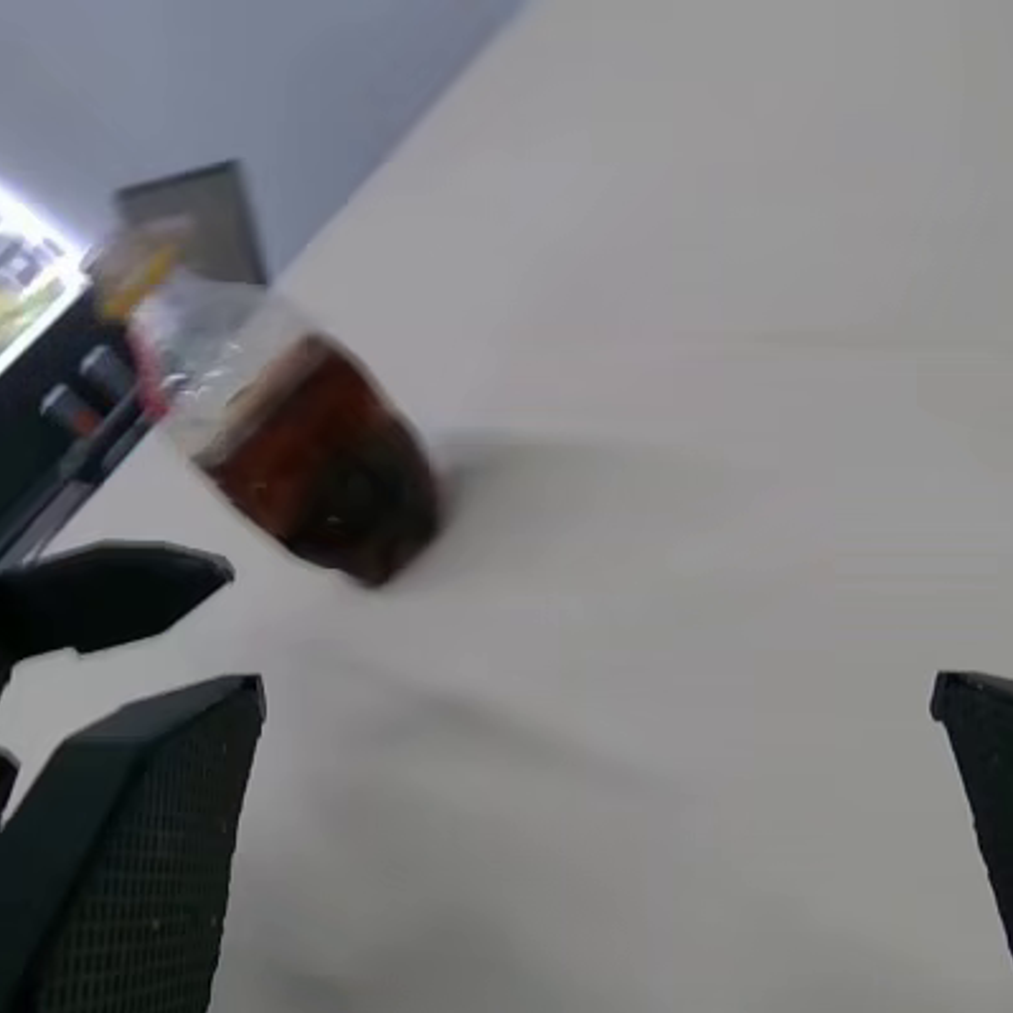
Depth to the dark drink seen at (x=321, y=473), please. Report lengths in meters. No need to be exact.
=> 0.36 meters
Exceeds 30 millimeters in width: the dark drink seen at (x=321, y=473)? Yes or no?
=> Yes
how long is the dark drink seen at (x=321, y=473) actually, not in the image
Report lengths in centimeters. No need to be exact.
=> 15 centimeters
